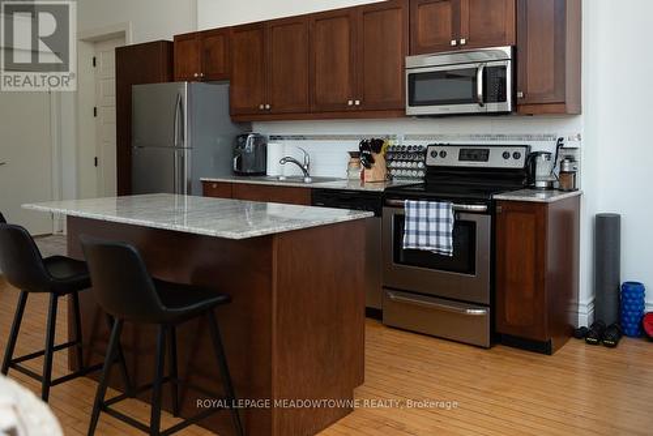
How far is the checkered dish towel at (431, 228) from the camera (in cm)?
385.5
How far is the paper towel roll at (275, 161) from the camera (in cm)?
544.9
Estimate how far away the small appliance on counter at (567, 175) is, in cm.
390.8
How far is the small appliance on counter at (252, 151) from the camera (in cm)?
549.6
